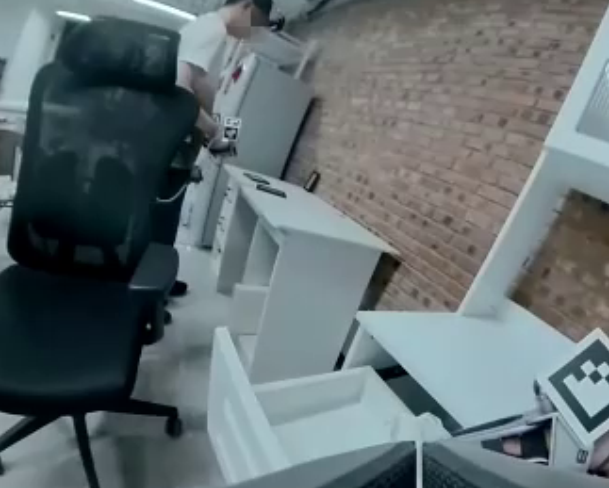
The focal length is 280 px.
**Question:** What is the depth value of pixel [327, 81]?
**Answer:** Its depth is about 2.41 metres.

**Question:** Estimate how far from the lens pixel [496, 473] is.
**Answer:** 0.05 metres or so.

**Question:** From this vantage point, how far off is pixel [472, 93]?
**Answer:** Its depth is about 1.13 metres.

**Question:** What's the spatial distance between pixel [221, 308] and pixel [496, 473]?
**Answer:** That's roughly 1.87 metres.

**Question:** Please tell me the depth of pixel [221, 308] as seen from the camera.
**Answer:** The camera is 1.81 metres from pixel [221, 308].

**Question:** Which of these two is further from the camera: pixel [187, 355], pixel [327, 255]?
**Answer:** Pixel [187, 355] is further away.

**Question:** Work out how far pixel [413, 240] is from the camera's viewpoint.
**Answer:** Around 1.27 metres.

